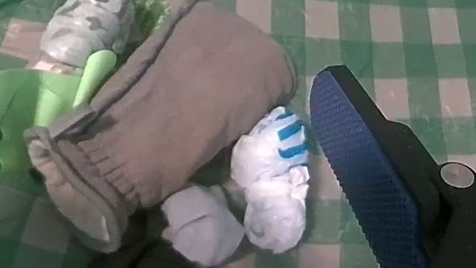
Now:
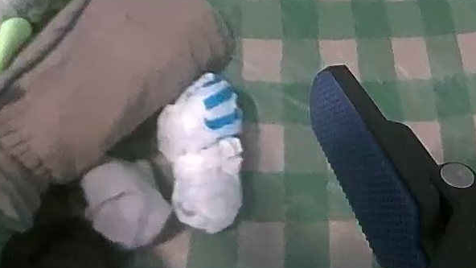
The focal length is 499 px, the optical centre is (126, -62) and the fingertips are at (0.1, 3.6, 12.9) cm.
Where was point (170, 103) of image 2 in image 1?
[245, 134]
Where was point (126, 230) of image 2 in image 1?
[204, 250]
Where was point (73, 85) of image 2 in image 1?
[161, 116]
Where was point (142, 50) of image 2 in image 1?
[221, 84]
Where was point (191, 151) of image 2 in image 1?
[263, 179]
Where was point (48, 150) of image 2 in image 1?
[141, 176]
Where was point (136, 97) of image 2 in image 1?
[219, 129]
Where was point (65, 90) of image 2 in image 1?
[153, 120]
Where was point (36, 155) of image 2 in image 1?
[129, 181]
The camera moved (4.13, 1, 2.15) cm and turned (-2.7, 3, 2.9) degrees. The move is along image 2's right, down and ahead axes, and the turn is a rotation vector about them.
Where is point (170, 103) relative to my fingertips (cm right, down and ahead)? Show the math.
In image 1: (245, 134)
Lens distortion: too large to triangulate
Depth ~ 29.3 cm
Right of the camera ~ 2.7 cm
Down from the camera ~ 10.1 cm
Offset = (right, down, depth) - fingertips = (2.7, 10.1, 29.3) - (0.1, 3.6, 12.9) = (2.6, 6.5, 16.4) cm
Would closing now pinch that exact spot? no
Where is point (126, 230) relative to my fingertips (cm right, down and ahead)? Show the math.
In image 1: (204, 250)
Lens distortion: too large to triangulate
Depth ~ 23.6 cm
Right of the camera ~ 0.0 cm
Down from the camera ~ 15.8 cm
Offset = (right, down, depth) - fingertips = (0.0, 15.8, 23.6) - (0.1, 3.6, 12.9) = (-0.1, 12.2, 10.7) cm
Would closing now pinch that exact spot? no
